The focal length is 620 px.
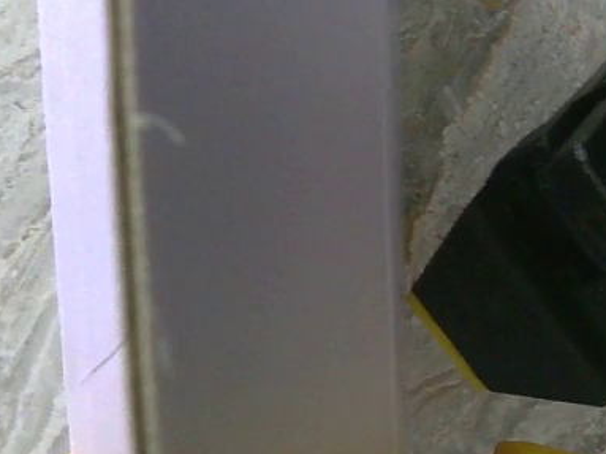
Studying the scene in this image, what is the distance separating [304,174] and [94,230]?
0.076 feet

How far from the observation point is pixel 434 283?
6.35 inches

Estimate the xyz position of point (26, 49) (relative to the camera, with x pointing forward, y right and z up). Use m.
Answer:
(0.176, -0.079, 0.050)

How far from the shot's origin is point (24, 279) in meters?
0.178

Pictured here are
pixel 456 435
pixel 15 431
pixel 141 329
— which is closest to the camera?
pixel 141 329

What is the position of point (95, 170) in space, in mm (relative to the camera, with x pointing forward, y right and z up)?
(64, -21, 6)

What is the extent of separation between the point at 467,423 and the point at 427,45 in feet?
0.485

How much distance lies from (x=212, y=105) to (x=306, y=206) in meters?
0.015

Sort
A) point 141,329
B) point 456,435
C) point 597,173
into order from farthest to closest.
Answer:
point 456,435 > point 597,173 > point 141,329

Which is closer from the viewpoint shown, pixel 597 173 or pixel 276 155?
pixel 276 155

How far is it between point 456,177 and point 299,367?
184 mm

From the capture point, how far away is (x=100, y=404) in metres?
0.069

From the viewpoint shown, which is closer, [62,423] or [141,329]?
[141,329]

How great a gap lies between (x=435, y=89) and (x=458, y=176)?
0.112 ft

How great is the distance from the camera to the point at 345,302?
7.0cm

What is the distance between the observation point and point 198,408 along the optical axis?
64 mm

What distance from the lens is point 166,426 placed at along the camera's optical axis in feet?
0.205

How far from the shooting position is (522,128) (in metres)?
0.251

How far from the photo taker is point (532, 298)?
143 mm

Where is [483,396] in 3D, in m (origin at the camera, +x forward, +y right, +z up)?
(0.248, 0.073, -0.068)

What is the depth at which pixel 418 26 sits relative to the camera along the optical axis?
22.9cm

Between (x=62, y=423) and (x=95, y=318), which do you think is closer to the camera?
(x=95, y=318)
